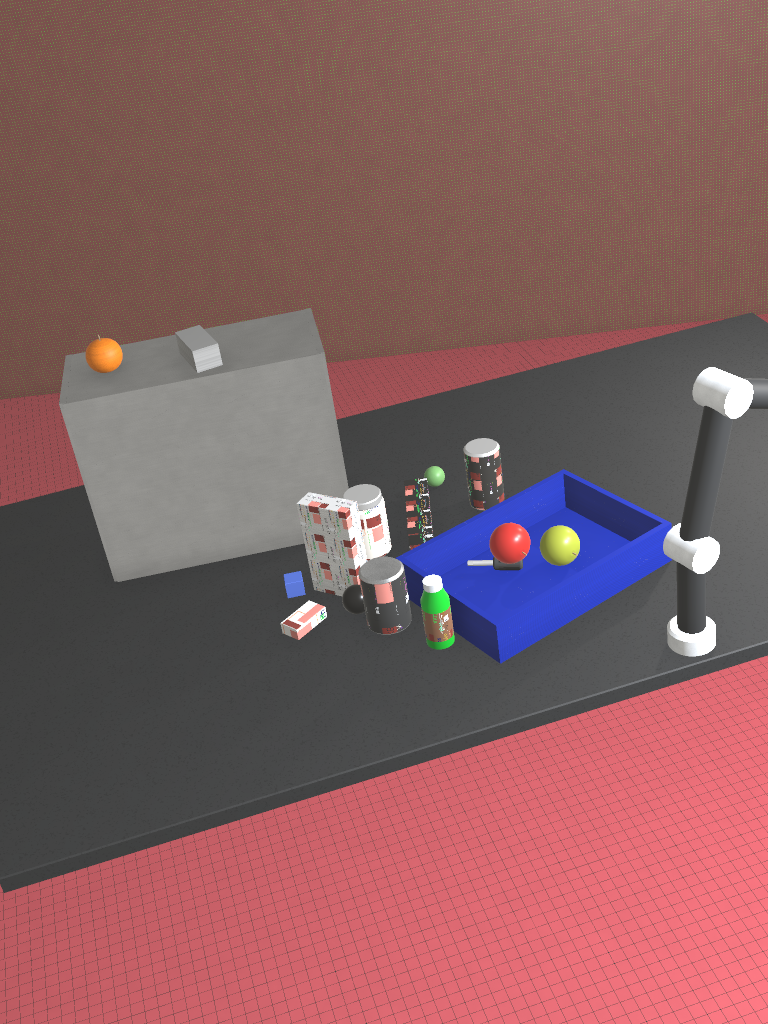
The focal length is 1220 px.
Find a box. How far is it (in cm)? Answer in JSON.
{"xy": [303, 620], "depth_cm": 202.1}
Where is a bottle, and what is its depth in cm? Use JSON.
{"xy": [436, 613], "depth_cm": 190.7}
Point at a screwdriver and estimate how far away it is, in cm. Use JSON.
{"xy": [496, 564], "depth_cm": 208.4}
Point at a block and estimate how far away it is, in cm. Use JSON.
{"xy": [198, 348], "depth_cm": 205.8}
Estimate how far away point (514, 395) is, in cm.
263.7
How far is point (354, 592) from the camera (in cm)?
202.5
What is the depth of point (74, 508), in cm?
248.4
